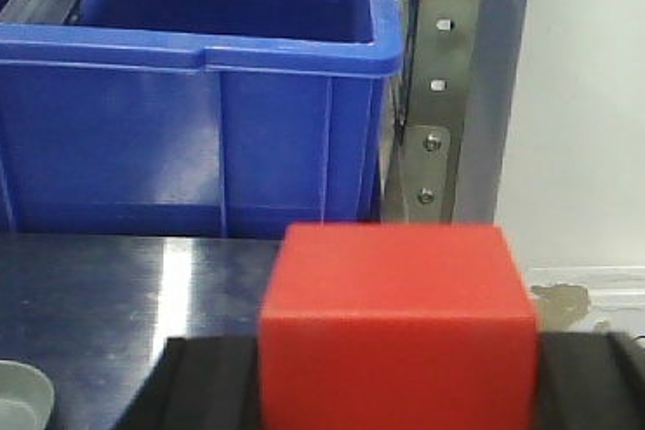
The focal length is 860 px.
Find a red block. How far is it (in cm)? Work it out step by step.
Pixel: (400, 328)
Endpoints: (261, 389), (532, 389)
Apparent size = 532 - 261 = 271 px
True size ≈ 3.2 cm
Distance from the camera = focal length × true size / apparent size = 860 × 3.2 / 271 = 10.2 cm
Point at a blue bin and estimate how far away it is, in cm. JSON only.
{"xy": [207, 101], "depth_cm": 51.5}
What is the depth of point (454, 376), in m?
0.100
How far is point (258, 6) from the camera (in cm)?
92.5
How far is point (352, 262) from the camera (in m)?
0.109
